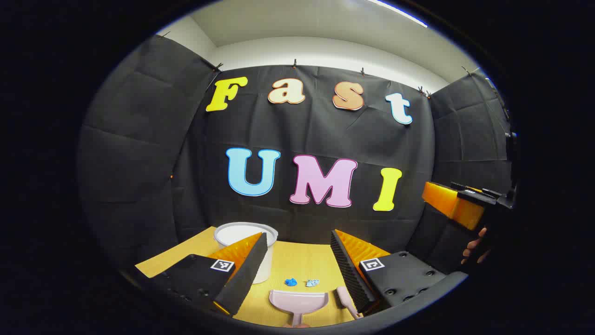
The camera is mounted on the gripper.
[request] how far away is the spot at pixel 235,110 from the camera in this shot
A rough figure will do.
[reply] 79 cm.
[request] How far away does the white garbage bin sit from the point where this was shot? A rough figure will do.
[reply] 48 cm.
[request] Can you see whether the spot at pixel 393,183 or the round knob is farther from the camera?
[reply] Not found.
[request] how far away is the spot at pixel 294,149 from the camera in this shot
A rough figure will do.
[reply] 77 cm.
